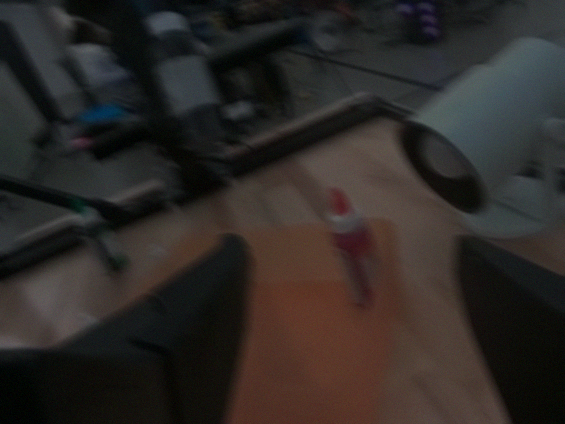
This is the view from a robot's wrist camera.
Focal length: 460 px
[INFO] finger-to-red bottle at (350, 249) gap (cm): 29.2
